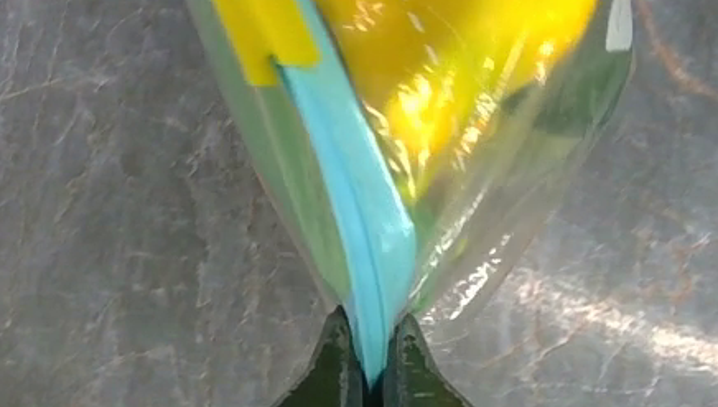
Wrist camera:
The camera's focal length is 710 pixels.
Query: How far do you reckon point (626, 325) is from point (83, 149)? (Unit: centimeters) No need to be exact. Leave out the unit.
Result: 26
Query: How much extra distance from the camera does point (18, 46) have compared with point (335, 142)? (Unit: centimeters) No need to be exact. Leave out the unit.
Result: 23
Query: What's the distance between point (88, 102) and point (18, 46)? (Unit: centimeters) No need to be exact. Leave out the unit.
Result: 4
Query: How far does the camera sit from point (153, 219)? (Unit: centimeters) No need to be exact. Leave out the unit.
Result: 33
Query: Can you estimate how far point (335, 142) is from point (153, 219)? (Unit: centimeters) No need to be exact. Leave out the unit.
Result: 23
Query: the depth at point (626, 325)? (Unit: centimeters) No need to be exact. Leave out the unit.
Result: 32
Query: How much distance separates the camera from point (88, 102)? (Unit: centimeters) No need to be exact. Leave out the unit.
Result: 34
